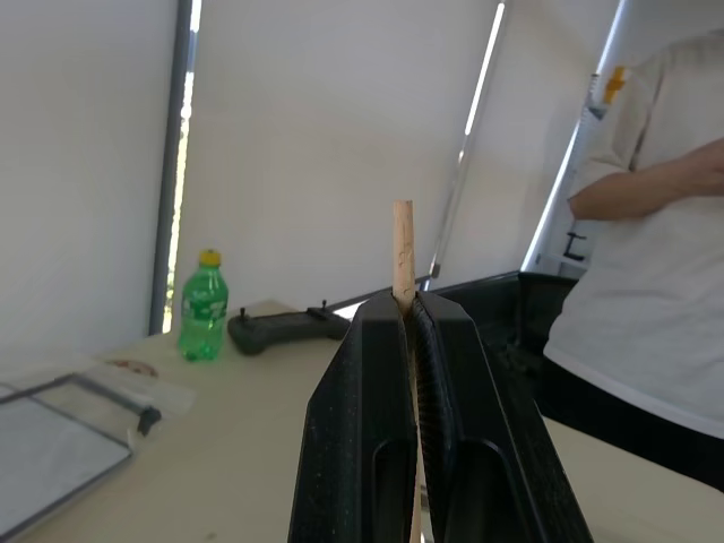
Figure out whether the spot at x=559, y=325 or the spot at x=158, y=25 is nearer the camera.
the spot at x=158, y=25
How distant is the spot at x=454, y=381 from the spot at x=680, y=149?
0.987 m
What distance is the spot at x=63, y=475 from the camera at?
0.398 m
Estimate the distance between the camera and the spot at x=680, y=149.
0.821 m
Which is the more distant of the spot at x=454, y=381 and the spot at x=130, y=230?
the spot at x=130, y=230
